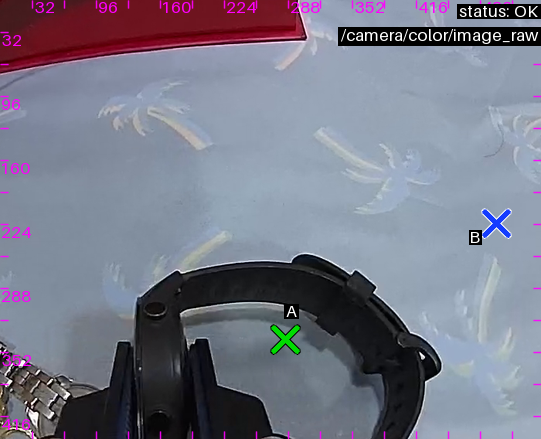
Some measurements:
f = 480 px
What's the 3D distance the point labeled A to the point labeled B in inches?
About 3.8 inches, straight-line.
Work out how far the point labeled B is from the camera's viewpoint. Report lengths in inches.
6.9 inches, roughly.
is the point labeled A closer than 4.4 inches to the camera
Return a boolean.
False
